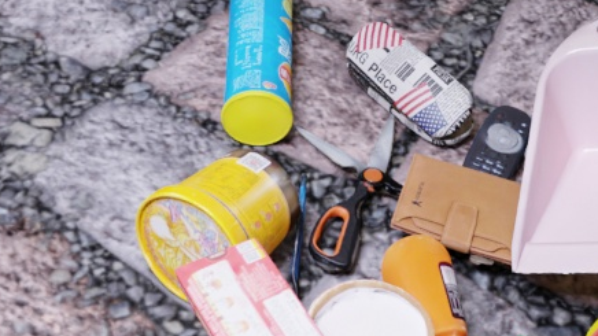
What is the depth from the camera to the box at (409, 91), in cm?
132.3
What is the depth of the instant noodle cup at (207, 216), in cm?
114.6
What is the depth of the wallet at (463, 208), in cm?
123.1
